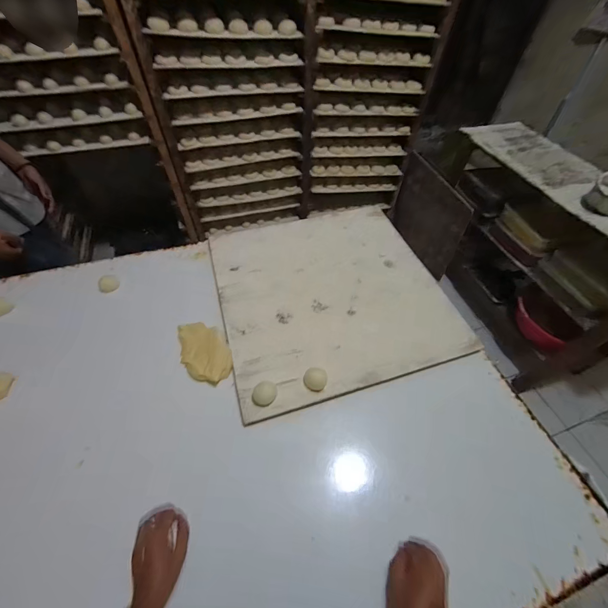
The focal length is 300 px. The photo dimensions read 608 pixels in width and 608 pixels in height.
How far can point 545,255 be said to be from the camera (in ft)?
3.976

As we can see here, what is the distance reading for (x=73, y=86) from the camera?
1.093 meters

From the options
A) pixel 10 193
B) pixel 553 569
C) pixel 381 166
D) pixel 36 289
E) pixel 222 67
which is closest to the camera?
pixel 553 569

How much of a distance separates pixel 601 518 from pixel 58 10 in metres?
1.917

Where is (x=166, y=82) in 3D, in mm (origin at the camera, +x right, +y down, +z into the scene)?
(-536, -863, 1154)

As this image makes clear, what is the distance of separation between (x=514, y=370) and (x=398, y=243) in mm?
1140

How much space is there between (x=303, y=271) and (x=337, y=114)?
1.018 metres

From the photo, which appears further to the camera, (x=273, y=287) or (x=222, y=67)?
(x=222, y=67)

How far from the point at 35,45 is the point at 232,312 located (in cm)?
117.3

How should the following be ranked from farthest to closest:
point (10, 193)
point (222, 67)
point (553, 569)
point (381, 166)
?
point (381, 166) → point (222, 67) → point (10, 193) → point (553, 569)

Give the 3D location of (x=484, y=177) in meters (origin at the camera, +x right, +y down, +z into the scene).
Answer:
(0.872, -0.612, 1.435)

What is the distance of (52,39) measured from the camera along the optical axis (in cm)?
100.5

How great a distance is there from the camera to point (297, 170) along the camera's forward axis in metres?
1.565

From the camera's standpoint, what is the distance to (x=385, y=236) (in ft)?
3.046

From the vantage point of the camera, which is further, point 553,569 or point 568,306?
point 568,306

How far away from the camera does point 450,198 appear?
1.493m

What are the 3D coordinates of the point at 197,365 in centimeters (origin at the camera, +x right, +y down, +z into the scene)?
(-23.4, 13.5, 64.8)

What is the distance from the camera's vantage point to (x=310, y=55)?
1203 mm

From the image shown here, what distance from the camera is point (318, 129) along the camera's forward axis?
4.717ft

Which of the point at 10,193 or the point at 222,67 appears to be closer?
the point at 10,193

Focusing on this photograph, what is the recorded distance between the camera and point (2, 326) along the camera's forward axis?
73.6 cm

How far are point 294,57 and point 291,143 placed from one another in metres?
0.337

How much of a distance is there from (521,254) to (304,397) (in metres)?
1.252
